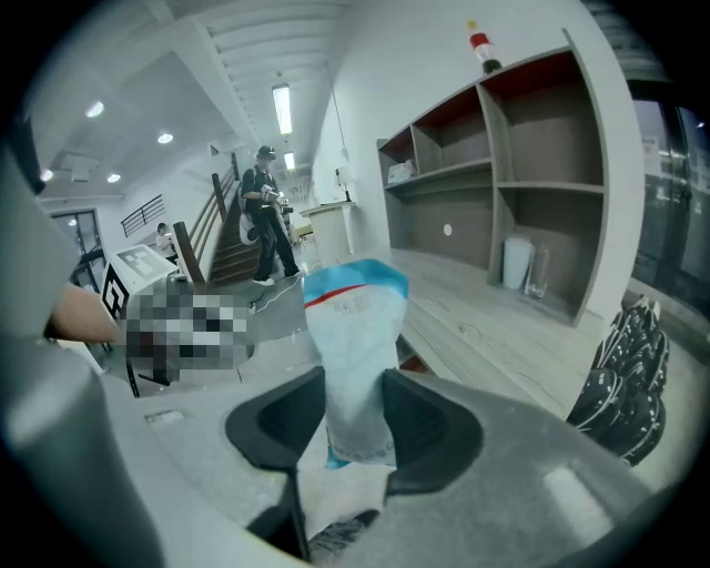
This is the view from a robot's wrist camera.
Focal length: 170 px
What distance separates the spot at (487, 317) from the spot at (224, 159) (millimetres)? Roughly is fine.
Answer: 6919 millimeters
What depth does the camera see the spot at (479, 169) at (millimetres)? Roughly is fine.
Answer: 386 millimeters
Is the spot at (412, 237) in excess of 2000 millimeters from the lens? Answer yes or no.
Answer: No
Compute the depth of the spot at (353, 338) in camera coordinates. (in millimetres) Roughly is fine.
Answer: 107 millimeters
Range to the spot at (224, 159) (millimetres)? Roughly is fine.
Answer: 3678 millimeters
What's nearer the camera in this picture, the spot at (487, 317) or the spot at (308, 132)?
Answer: The spot at (487, 317)
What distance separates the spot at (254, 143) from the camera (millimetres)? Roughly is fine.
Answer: 2350 millimeters
